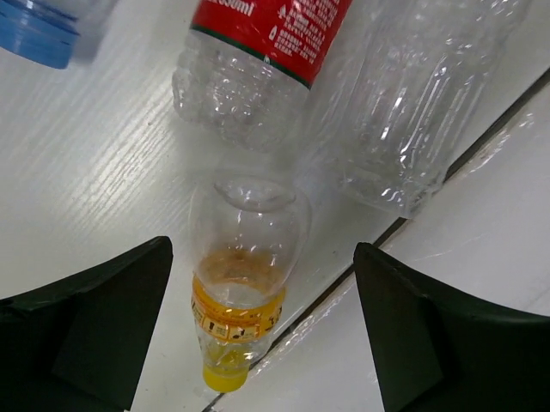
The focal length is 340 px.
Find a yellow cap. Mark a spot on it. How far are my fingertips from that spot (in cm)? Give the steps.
Where the fingertips would meet: at (261, 246), depth ≈ 14.9 cm
Yellow cap: at (222, 381), depth ≈ 22.0 cm
Forward = object depth − fingertip depth = 22.0 − 14.9 = 7.1 cm
Right of the fingertips ≈ -2.9 cm
Down from the fingertips ≈ 9.6 cm
Total distance = √(forward² + right² + down²) = √(7.1² + (-2.9)² + 9.6²) = 12.3 cm
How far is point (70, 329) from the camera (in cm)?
7.8
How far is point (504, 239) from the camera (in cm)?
24.8
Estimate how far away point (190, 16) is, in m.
0.177
